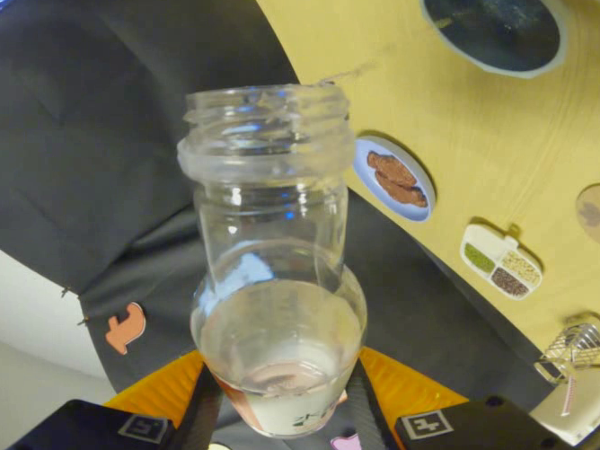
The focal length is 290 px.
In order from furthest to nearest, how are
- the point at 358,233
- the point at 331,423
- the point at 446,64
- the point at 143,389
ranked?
the point at 358,233 > the point at 331,423 > the point at 446,64 > the point at 143,389

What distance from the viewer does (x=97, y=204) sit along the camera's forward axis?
857 mm

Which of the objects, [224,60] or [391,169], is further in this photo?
[224,60]

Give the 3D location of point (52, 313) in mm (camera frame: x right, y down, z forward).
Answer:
(-1522, 617, 1249)

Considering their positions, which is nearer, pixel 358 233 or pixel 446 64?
pixel 446 64

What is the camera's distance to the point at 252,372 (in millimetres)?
85

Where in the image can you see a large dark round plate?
(490, 18)

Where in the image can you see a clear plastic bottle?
(271, 258)

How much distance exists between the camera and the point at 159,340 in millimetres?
914

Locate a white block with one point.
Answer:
(584, 403)

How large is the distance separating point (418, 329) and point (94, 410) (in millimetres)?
740

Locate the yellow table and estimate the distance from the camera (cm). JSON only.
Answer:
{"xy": [516, 123], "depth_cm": 21.5}

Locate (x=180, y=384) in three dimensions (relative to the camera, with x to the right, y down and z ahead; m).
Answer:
(-0.047, 0.073, 0.094)

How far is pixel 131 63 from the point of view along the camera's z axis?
55.7 cm

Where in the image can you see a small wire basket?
(572, 347)

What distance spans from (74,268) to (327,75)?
4.266 feet

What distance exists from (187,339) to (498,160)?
1009 millimetres

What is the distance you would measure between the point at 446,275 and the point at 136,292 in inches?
44.32

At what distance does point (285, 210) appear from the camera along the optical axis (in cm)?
7.2

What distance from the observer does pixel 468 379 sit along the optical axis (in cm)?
54.8

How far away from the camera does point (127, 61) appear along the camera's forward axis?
546 millimetres

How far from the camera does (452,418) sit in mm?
63
